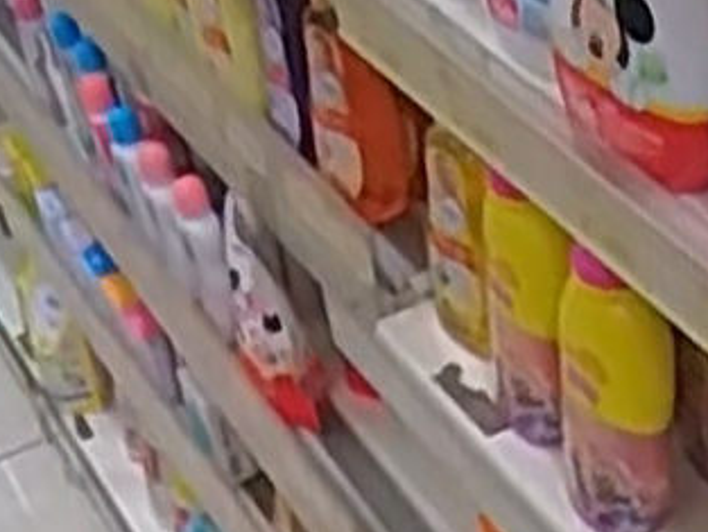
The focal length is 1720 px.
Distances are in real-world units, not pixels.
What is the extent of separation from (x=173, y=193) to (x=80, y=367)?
2.331 feet

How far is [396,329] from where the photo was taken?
3.084ft

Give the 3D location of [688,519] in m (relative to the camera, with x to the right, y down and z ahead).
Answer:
(0.158, 0.120, 0.806)

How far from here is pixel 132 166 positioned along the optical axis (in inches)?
49.86

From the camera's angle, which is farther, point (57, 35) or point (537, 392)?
point (57, 35)

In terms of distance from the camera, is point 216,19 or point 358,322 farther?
point 216,19

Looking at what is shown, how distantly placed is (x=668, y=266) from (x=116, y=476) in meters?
1.395

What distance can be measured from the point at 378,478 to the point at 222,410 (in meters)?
0.260

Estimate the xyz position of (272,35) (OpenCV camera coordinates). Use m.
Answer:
(-0.047, -0.136, 1.020)

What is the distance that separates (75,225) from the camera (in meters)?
1.593

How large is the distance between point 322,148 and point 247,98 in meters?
0.092

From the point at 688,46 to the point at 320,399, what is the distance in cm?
63.2

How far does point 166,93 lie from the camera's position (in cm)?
118.3

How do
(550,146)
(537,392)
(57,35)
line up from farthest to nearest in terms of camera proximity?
1. (57,35)
2. (537,392)
3. (550,146)

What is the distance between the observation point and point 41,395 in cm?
198.8

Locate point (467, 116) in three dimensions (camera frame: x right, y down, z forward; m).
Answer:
(0.048, -0.064, 0.735)

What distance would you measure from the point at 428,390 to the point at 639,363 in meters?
0.202

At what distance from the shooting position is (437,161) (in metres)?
0.859

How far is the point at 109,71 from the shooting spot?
1302mm

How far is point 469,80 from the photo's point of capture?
72.3cm

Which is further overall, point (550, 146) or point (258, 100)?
point (258, 100)

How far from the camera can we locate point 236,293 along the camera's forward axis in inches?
45.30

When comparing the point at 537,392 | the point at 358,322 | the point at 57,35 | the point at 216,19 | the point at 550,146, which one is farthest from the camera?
the point at 57,35
